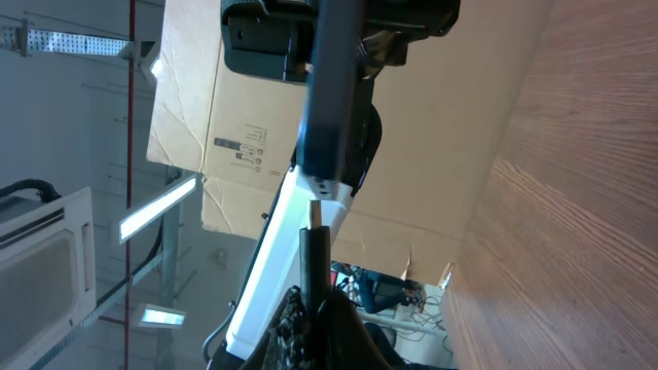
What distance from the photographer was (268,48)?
0.805ft

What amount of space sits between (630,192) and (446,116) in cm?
41.3

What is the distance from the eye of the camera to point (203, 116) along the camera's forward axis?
83.7 cm

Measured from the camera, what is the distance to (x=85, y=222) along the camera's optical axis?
228.3cm

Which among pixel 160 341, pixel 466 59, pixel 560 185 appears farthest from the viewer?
pixel 160 341

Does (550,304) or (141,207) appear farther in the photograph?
(141,207)

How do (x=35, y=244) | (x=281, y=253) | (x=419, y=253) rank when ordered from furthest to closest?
1. (x=35, y=244)
2. (x=419, y=253)
3. (x=281, y=253)

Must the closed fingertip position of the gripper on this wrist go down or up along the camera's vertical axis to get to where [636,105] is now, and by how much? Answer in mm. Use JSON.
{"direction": "up", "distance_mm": 130}

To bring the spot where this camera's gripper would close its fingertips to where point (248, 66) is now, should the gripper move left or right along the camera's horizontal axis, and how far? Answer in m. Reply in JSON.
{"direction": "left", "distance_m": 0.059}

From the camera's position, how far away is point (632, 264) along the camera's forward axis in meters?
0.36

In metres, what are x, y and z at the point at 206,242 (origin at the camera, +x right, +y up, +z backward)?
(-1.548, -0.756, -4.302)

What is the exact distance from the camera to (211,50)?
79.2 centimetres

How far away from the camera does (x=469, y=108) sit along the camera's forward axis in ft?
2.42

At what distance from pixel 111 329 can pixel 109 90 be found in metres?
2.65

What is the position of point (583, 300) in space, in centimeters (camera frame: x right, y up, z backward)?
(31.6, -14.4, -40.6)

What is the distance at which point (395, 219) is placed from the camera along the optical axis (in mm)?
848

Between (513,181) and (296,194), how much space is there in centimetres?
53.5

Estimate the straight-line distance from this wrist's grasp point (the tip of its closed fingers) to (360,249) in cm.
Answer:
81.5

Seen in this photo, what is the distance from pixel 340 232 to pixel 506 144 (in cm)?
44.5

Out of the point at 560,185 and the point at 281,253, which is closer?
the point at 281,253

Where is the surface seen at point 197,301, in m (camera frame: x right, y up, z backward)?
(-1.726, -1.592, -4.474)

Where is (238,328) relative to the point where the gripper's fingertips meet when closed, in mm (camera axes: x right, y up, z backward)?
(-77, -92, -197)

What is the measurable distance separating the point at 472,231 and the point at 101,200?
363.1 cm

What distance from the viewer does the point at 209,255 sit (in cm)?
433.9

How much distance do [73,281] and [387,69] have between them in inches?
104.07

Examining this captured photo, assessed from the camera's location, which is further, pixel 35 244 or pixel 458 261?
pixel 35 244

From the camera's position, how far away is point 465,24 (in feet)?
2.31
